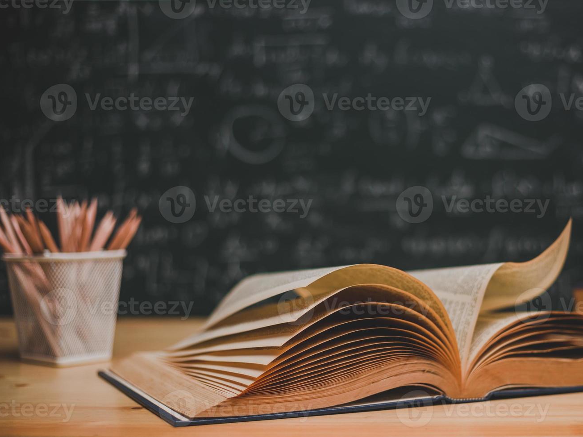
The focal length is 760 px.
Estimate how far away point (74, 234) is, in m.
0.656
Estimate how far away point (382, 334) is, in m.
0.497
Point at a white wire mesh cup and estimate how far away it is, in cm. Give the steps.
Location: (65, 304)
Edge pixels: (55, 364), (74, 252)
Size in the image = sqrt((74 - 55)^2 + (364 - 252)^2) = 114 px
True size ≈ 9.6 cm
Depth = focal length * true size / size in the image = 760 * 9.6 / 114 = 64.0 cm
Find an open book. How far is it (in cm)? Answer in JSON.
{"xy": [385, 342], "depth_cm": 49.1}
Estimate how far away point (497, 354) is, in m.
0.514
